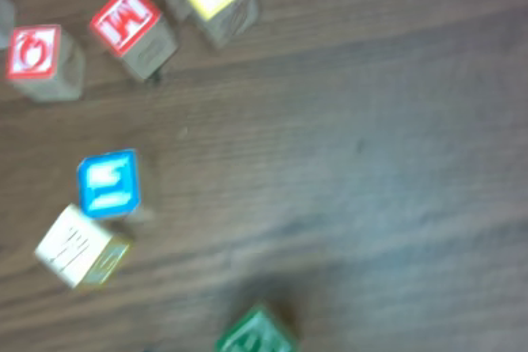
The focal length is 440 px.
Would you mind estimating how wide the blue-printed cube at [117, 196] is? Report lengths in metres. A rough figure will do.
That'd be about 0.04 m.

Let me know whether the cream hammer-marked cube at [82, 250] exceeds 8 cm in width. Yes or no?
no

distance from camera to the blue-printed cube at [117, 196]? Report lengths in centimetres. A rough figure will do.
About 22 cm from the camera.

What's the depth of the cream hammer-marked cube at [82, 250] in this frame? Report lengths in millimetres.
221 mm.

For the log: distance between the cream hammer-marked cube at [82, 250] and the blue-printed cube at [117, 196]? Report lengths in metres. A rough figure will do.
Roughly 0.03 m.

